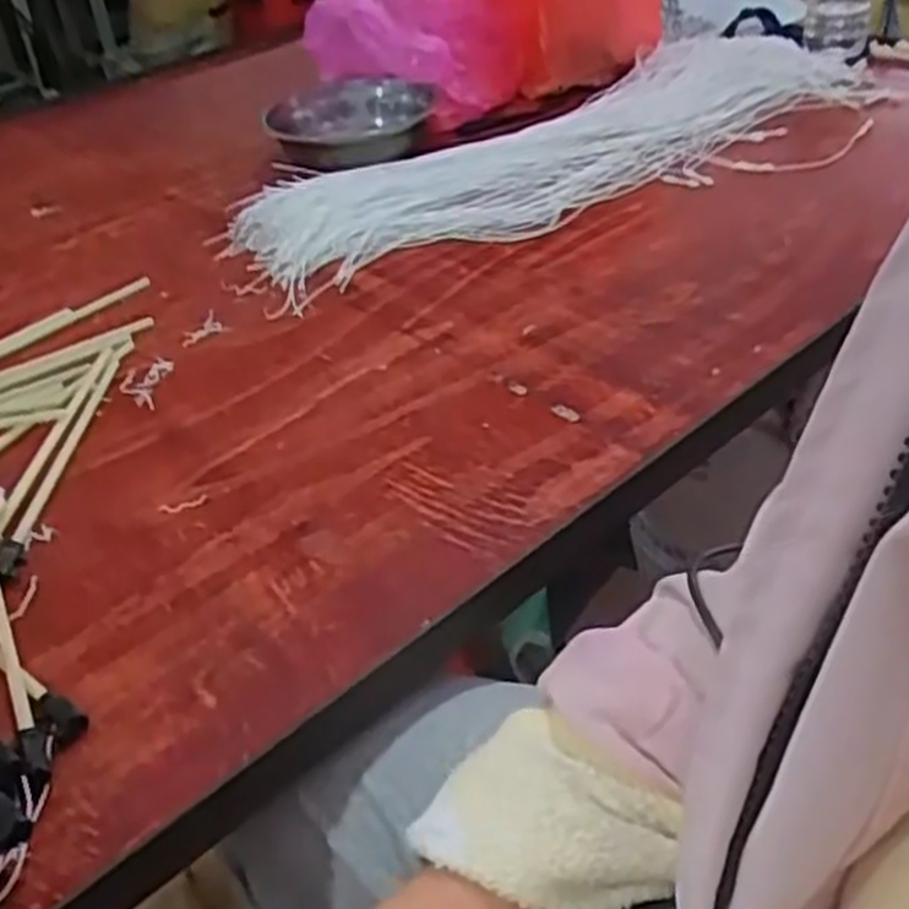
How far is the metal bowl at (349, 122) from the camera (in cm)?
86.7
